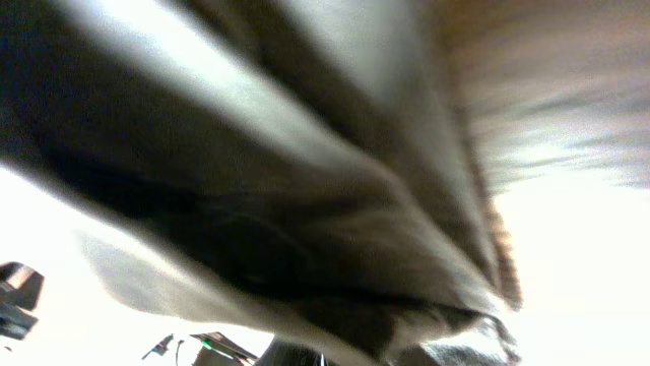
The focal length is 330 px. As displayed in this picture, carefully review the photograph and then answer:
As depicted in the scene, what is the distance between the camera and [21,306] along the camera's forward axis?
14.73 inches
